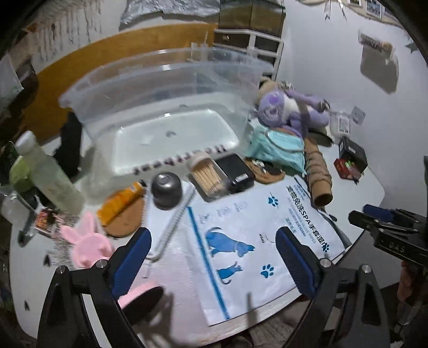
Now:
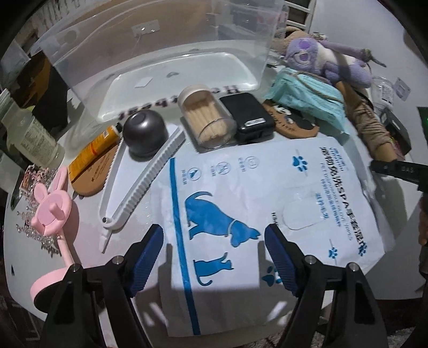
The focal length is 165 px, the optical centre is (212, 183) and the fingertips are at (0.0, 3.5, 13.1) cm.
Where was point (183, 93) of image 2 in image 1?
[191, 159]
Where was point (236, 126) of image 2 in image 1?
[230, 182]
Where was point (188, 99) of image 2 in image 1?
[196, 164]
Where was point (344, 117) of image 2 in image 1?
[303, 161]
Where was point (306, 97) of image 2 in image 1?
[275, 153]
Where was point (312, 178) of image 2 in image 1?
[282, 209]
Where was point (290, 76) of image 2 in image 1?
[263, 136]
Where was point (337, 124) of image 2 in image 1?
[298, 168]
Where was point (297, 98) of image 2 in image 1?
[268, 154]
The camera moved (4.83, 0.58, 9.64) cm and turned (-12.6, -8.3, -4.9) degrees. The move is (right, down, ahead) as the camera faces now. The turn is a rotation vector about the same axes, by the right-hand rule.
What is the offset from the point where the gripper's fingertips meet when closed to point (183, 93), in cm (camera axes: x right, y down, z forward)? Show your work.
In image 1: (191, 159)
Lens distortion: too large to triangulate
Depth by eye ~ 18.6 cm
Right of the camera ~ -3.7 cm
Down from the camera ~ -11.5 cm
Offset = (right, down, depth) - fingertips = (-3.7, -11.5, 18.6) - (0.0, 3.5, 13.1) = (-3.7, -15.0, 5.5) cm
Would closing now pinch that exact spot? no
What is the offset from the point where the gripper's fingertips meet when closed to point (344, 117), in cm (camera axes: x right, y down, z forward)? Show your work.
In image 1: (303, 161)
Lens distortion: too large to triangulate
Depth by eye ~ 18.4 cm
Right of the camera ~ 21.1 cm
Down from the camera ~ -10.6 cm
Offset = (right, down, depth) - fingertips = (21.1, -10.6, 18.4) - (0.0, 3.5, 13.1) = (21.1, -14.1, 5.3) cm
Would closing now pinch that exact spot? no
